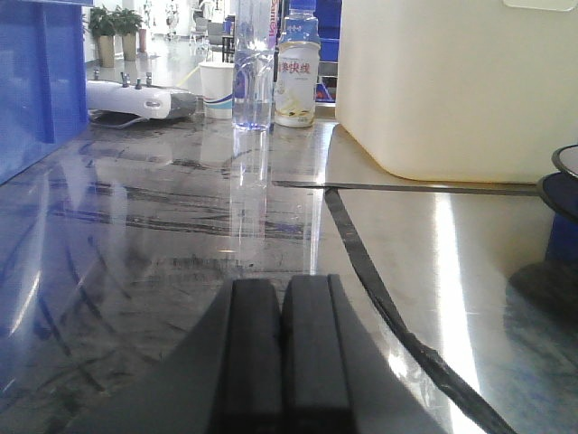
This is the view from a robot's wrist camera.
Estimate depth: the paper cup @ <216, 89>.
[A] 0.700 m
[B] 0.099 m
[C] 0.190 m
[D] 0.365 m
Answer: A
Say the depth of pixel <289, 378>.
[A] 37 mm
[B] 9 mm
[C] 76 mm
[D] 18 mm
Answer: C
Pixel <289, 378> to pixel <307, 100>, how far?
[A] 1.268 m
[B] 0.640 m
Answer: B
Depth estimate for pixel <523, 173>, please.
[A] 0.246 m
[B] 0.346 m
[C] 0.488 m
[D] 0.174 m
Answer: C
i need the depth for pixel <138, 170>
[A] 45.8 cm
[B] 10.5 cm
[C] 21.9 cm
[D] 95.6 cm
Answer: A
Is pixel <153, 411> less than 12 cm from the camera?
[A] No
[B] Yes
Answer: B
